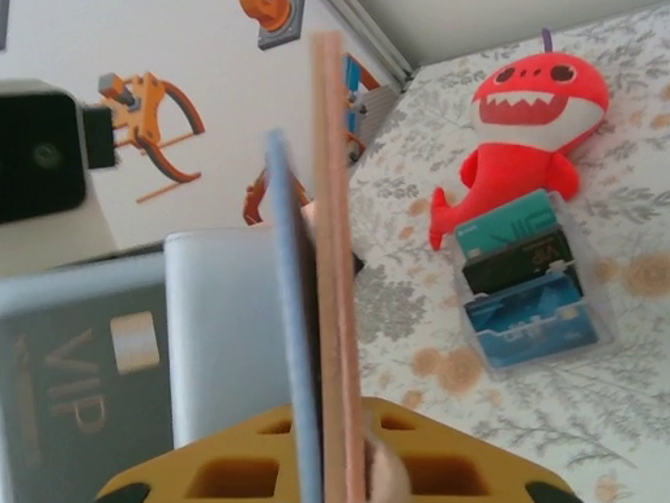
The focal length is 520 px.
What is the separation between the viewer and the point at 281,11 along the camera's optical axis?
81.0cm

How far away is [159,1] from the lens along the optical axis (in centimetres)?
71.1

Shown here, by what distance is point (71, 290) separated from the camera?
11.4cm

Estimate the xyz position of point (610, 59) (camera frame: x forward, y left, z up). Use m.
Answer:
(0.554, -0.302, 0.210)

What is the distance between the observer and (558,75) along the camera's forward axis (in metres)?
0.473

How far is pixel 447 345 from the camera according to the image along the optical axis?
492mm

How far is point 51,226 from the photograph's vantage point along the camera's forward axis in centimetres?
17.0

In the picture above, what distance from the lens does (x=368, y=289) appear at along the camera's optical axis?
62.6cm

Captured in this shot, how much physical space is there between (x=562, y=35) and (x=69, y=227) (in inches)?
25.81

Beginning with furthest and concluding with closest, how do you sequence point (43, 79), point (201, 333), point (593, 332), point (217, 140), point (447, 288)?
point (217, 140), point (43, 79), point (447, 288), point (593, 332), point (201, 333)

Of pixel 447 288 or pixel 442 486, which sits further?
pixel 447 288

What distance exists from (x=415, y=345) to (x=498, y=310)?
0.410 feet

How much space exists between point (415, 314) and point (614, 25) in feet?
1.327

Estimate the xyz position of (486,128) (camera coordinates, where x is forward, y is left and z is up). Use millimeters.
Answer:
(508, -150, 122)

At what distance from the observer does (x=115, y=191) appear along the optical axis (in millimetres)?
709

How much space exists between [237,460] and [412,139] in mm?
720

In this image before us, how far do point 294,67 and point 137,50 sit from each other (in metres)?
0.247

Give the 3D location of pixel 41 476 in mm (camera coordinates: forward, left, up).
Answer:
(112, 64, -49)

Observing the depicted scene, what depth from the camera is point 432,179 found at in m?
0.661

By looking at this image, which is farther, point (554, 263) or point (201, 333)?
point (554, 263)

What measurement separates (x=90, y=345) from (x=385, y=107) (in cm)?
88.6

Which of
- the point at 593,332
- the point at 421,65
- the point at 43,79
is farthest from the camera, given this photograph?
the point at 421,65

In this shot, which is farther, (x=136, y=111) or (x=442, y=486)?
(x=136, y=111)
